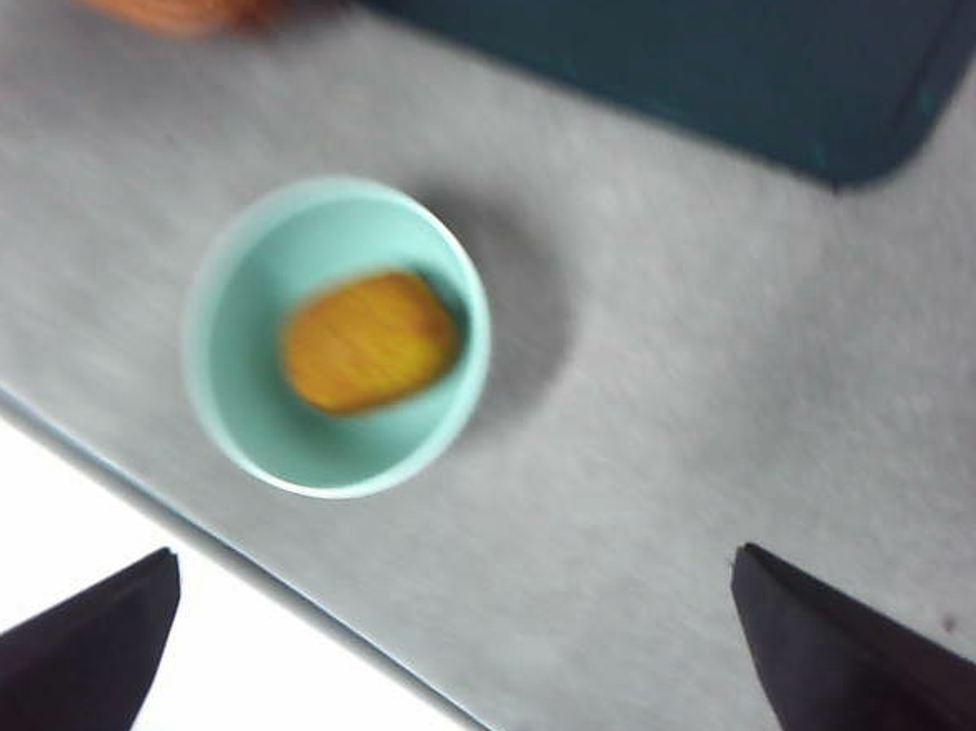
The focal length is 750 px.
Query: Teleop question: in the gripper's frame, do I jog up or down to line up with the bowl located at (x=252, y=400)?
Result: Move down.
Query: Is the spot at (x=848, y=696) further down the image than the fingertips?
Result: Yes.
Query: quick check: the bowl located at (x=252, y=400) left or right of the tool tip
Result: From what I can see, left.
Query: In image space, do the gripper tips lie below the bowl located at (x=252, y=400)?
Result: Yes.
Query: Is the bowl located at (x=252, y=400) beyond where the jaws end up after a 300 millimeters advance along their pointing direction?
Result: no
